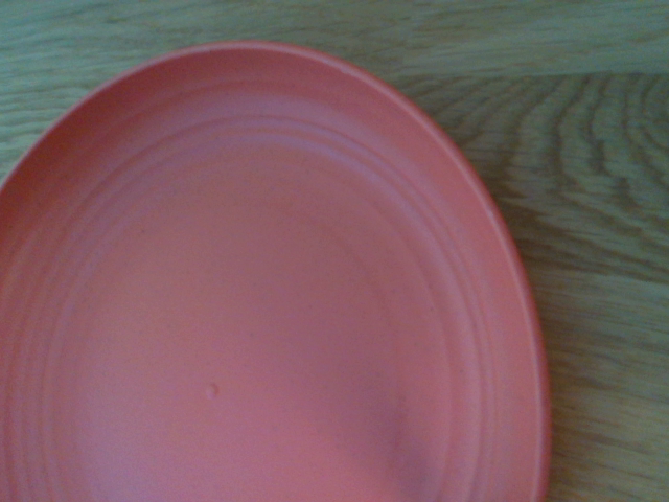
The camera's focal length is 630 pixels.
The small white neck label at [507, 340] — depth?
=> Small white neck label not visible.
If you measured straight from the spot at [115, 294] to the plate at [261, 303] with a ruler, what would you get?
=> About 0.057 m.
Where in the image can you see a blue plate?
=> No blue plate in view.
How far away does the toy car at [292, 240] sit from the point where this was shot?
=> Toy car not found.
